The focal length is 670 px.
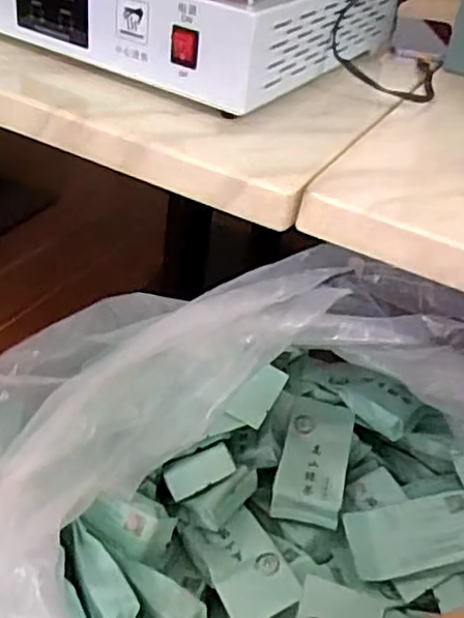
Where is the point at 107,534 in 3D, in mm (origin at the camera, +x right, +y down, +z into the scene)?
(-91, 164, 493)

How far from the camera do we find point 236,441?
588 millimetres

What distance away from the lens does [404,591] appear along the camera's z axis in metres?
0.537

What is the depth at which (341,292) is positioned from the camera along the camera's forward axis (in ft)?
1.576

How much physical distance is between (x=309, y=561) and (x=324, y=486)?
6.8 centimetres

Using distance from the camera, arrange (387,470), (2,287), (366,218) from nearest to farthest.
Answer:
(366,218), (387,470), (2,287)

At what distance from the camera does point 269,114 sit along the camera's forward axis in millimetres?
567

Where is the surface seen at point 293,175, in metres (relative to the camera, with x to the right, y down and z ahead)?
(0.045, -0.098, 0.493)

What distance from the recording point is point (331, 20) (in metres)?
0.608

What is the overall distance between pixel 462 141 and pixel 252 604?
1.338ft

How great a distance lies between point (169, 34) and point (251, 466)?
1.190 feet

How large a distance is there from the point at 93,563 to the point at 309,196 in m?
0.294

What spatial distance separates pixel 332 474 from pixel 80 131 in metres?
0.347

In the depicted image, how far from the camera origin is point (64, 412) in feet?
1.233

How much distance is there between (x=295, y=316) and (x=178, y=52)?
23.7cm

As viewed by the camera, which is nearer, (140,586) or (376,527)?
(140,586)

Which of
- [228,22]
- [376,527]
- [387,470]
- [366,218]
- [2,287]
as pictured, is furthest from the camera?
[2,287]

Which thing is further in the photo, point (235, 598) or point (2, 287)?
point (2, 287)

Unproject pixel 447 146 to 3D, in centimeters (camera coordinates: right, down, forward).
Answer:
(18.0, -13.6, 56.5)

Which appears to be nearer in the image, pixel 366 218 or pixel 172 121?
pixel 366 218

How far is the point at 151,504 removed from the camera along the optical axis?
503mm

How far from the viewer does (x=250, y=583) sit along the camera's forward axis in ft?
1.618

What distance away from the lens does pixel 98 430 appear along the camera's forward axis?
38.5 cm
